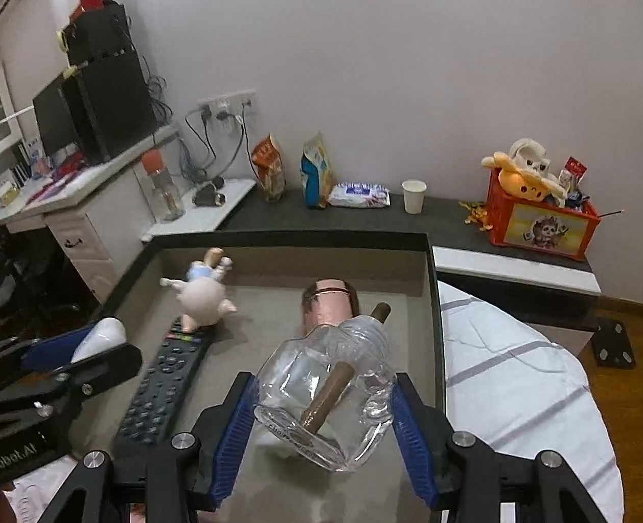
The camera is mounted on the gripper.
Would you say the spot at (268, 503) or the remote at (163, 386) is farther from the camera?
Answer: the remote at (163, 386)
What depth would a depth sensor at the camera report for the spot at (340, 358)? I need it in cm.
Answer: 11.3 centimetres
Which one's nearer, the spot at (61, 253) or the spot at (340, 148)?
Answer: the spot at (340, 148)
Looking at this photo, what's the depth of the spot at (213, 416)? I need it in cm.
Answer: 8.2 centimetres
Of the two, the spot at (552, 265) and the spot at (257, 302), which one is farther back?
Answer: the spot at (552, 265)
